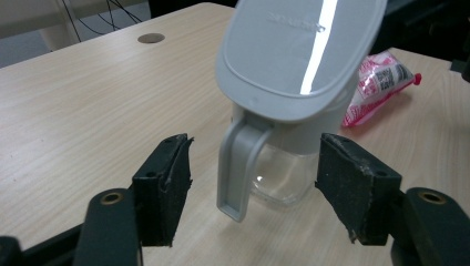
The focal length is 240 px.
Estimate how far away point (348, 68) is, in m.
0.115
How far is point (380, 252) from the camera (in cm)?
17.5
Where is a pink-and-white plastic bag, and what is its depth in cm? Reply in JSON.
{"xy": [386, 77], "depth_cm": 27.3}
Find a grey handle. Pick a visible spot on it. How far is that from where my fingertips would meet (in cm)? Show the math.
Where the fingertips would meet: at (255, 149), depth ≈ 11.4 cm
Grey handle: at (248, 132), depth ≈ 13.6 cm
Forward = object depth - fingertip depth = 13.6 - 11.4 = 2.2 cm
Right of the fingertips ≈ -0.2 cm
Down from the fingertips ≈ -0.8 cm
Total distance = sqrt(forward^2 + right^2 + down^2) = sqrt(2.2^2 + (-0.2)^2 + (-0.8)^2) = 2.3 cm
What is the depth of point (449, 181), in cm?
22.4
